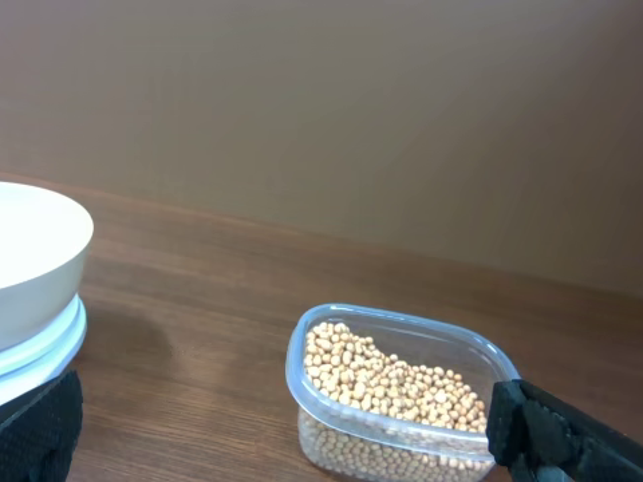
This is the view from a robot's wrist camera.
how far is the surface at (110, 355) from the surface at (142, 201) in real life
Tell me briefly.
32.4 cm
Estimate the distance that separates the surface at (311, 458) and the surface at (415, 343). Tell me briefly.
~11.9 cm
What is the distance between the camera and the surface at (560, 269)? Tell me briefly.
Somewhere near 65.8 cm.
The surface at (560, 269) from the surface at (620, 131), distance? Tell me briefly.
Just about 20.2 cm.
Quick one: depth of the surface at (110, 355)? Answer in a sentence.
I'd say 33.9 cm.
Farther one, the surface at (142, 201) or the surface at (415, 343)? Tell me briefly.
Farther: the surface at (142, 201)
